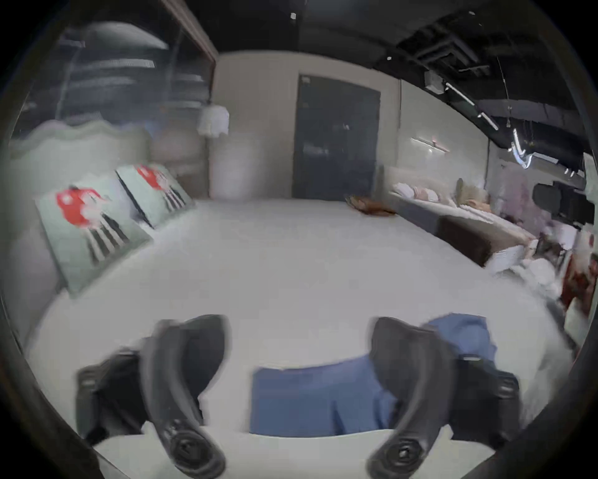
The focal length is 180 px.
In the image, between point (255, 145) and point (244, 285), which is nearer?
point (244, 285)

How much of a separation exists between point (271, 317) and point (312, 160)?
2.757 metres

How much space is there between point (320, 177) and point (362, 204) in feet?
6.185

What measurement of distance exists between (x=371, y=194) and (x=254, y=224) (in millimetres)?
2806

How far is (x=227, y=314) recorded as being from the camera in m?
0.309

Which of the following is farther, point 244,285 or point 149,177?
point 149,177

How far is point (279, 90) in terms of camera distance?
2.118 m

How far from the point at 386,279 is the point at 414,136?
11.641 feet

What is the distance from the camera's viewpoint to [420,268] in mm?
497

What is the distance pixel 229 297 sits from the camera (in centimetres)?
35.4

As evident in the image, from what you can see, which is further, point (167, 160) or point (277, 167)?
point (277, 167)

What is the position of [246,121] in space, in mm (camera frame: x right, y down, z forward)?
(-824, -1814, 2266)

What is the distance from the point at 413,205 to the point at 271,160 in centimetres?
218.1

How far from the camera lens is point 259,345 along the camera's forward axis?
0.256 meters

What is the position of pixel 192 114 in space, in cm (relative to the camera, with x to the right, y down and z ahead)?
(-141.2, -163.5, 167.1)

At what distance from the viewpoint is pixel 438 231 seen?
159.6 cm

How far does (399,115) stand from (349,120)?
105.9 cm

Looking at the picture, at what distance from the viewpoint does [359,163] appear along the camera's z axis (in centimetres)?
274.9

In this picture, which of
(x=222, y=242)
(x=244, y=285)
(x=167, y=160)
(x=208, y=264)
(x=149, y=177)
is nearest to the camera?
(x=244, y=285)

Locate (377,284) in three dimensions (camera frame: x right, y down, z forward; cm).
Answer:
(20.3, 11.9, 42.2)

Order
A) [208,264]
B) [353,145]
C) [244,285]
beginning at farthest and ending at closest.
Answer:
[353,145], [208,264], [244,285]

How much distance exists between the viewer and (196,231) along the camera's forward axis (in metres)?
0.656

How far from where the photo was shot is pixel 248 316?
31.1cm
